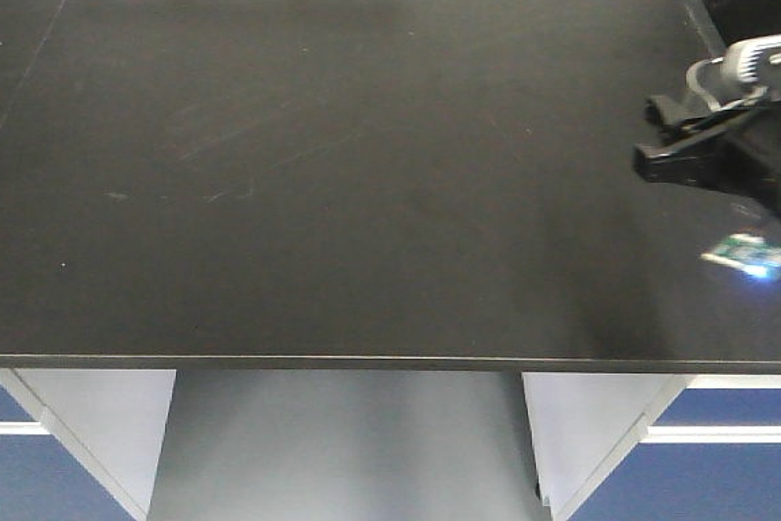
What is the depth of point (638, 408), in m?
0.766
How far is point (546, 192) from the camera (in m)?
0.668
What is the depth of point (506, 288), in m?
0.600
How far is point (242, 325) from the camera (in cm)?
57.7
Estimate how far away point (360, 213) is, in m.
0.657
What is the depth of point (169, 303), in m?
0.592
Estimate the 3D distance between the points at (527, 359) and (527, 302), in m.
0.053
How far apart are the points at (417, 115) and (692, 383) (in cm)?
39.1
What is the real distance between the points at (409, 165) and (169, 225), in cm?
24.8
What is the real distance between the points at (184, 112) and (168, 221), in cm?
15.7
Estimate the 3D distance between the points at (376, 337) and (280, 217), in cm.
16.0
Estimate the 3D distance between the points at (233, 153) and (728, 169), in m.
0.470
